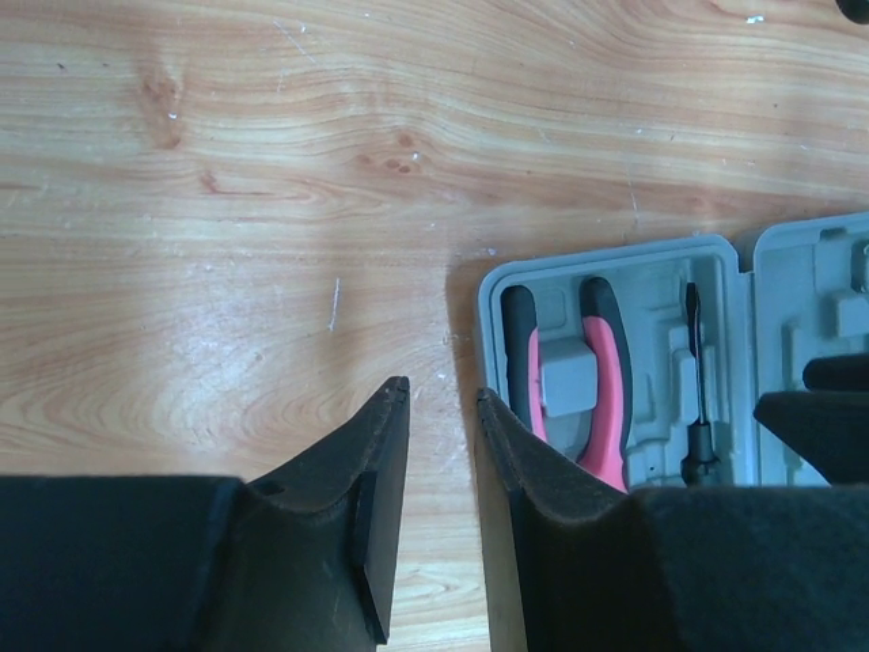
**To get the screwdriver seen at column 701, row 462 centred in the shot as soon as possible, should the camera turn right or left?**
right

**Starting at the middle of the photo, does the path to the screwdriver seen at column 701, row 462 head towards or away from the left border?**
away from

